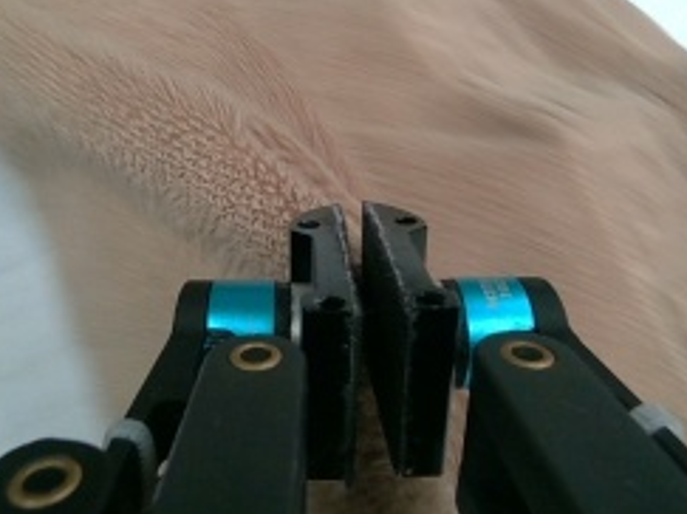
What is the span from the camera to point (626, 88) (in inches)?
9.84

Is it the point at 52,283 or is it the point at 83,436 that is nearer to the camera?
the point at 83,436

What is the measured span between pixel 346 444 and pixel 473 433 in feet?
0.07

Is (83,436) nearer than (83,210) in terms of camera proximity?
Yes

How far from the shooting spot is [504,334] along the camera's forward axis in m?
0.08

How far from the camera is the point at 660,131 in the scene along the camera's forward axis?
237 mm

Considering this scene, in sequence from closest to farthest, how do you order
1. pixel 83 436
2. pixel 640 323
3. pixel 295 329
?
pixel 295 329 → pixel 83 436 → pixel 640 323

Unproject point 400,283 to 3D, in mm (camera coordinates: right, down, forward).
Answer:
(8, 4, 91)

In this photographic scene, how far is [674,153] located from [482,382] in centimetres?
19.7

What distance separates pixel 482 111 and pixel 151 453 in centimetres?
20.0

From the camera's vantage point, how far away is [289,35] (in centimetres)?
25.7

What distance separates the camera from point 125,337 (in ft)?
0.62

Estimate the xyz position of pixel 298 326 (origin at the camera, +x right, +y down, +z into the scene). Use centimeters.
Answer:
(-0.7, 1.0, 8.8)

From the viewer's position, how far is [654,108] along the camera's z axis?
0.797 ft

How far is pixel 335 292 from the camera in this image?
0.297 ft

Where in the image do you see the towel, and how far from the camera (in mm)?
[368,108], 239 mm

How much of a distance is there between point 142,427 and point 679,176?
0.22 m

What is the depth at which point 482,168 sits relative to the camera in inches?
8.76
